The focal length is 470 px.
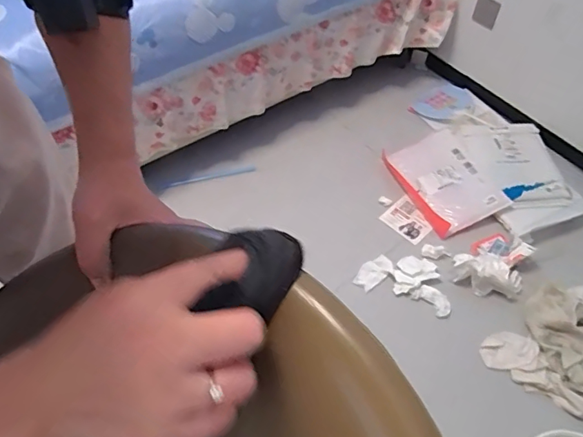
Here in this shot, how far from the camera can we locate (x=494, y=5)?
1.488 meters

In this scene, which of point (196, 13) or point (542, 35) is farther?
point (542, 35)

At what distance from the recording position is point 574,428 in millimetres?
1017

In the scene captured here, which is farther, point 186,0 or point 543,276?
point 543,276

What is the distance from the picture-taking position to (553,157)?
5.073 feet

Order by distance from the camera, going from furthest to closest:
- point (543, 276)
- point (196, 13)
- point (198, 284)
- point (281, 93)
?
point (281, 93)
point (543, 276)
point (196, 13)
point (198, 284)

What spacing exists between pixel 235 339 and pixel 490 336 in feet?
3.687

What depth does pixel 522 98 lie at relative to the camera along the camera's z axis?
153.8 cm

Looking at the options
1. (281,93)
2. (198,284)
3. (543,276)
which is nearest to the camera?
(198,284)

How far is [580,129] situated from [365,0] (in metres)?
0.768

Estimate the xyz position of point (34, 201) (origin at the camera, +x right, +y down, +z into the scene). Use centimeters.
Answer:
(-29.5, -2.0, 56.5)

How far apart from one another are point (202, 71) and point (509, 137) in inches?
39.54

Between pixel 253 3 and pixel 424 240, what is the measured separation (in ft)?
2.600

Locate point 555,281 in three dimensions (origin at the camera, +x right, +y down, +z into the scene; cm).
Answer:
(73.3, 17.6, 127.6)

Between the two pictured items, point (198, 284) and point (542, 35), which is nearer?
point (198, 284)

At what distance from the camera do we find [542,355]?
1126 mm

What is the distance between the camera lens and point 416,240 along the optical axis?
135.2cm

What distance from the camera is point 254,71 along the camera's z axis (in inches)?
53.38

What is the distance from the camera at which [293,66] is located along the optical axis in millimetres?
1432

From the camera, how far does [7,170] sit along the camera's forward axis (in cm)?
51.6

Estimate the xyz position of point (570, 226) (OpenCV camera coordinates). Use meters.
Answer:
(0.833, 0.024, 1.369)

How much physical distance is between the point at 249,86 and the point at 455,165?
2.212 feet

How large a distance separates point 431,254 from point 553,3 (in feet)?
2.424
